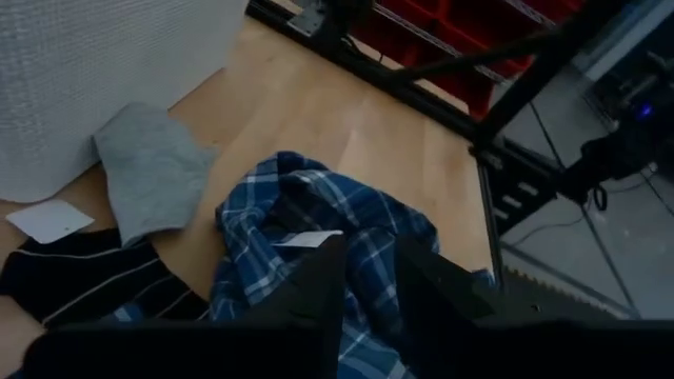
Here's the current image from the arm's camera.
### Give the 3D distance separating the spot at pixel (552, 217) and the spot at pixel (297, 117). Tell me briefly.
My estimate is 253.8cm.

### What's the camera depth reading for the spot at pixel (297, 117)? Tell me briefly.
Looks like 49.2cm.

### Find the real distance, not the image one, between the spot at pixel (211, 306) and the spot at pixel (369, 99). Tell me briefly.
roughly 49.0cm

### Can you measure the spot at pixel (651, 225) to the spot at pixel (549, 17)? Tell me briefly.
They're about 261.7cm apart.

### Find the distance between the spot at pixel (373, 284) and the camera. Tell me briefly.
It's about 20.9cm away.

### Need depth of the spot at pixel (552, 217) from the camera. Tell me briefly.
The depth is 244.3cm.

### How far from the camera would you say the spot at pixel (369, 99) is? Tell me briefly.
Close to 62.9cm.

